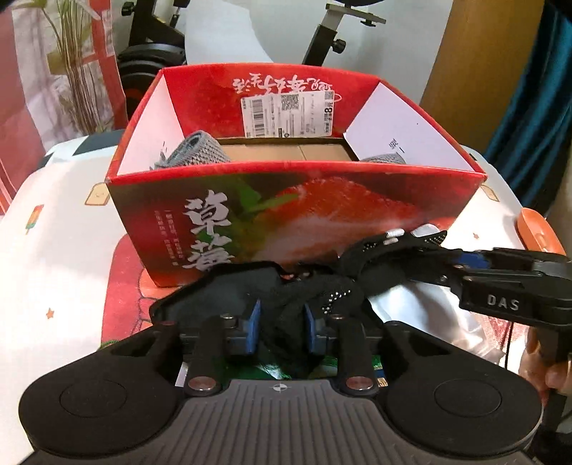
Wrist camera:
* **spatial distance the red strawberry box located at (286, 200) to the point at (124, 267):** 184 mm
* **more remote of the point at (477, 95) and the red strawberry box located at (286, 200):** The point at (477, 95)
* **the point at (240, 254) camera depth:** 208 mm
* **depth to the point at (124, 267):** 238 mm
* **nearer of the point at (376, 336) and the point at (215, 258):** The point at (376, 336)
